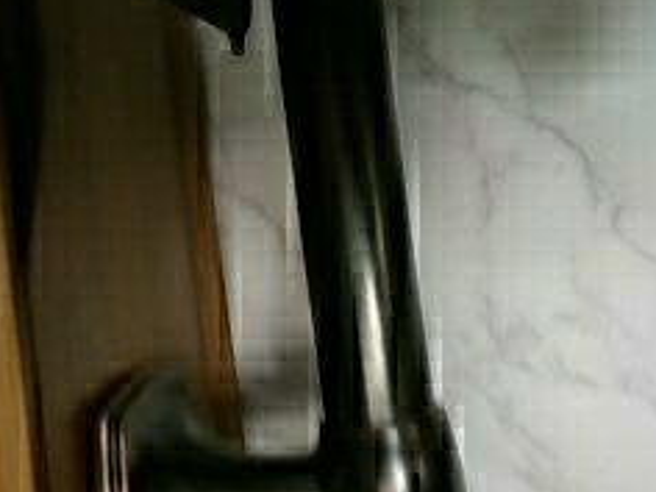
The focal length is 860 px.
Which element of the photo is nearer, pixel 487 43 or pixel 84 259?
pixel 84 259

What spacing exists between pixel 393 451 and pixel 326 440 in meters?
0.01

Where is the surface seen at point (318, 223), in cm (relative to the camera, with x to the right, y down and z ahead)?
(-0.2, -0.4, 16.2)

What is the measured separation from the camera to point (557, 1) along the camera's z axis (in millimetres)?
235

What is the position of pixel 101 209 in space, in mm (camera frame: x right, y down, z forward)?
(-44, -7, 166)

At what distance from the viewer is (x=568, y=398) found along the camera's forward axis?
0.24 meters

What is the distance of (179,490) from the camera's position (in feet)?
0.51

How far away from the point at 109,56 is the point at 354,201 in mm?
63

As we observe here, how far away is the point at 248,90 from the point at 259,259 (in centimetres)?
4.9

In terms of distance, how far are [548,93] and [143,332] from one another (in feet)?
0.42

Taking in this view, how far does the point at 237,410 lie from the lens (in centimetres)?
24.4

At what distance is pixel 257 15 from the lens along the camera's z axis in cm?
24.4

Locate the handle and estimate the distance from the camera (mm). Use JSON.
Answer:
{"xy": [354, 173], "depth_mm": 160}

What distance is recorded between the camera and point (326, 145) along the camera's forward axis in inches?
6.30

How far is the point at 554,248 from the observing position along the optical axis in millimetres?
238

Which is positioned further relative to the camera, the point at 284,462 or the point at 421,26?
the point at 421,26

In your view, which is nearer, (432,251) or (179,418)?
(179,418)

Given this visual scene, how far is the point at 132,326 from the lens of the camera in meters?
0.18
